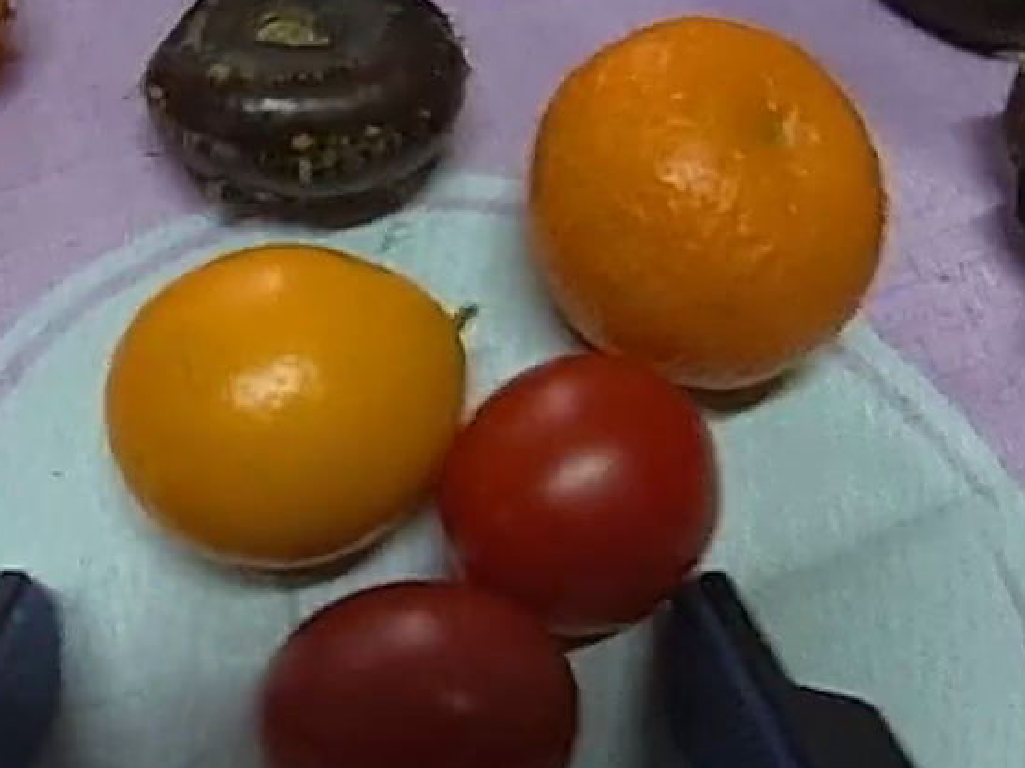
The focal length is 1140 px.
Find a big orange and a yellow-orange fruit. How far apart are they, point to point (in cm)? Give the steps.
Big orange: pixel (705, 199), depth ≈ 11.9 cm
Yellow-orange fruit: pixel (279, 400), depth ≈ 10.7 cm
Gap in the image plane ≈ 5.0 cm
Depth gap = 11.9 - 10.7 = 1.2 cm
Distance = √(gap in the image plane² + depth gap²) = √(5.0² + 1.2²) = 5.1 cm
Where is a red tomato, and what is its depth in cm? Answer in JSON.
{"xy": [417, 717], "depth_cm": 9.5}
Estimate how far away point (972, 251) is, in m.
0.16
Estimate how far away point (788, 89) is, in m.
0.12
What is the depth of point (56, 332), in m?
0.14
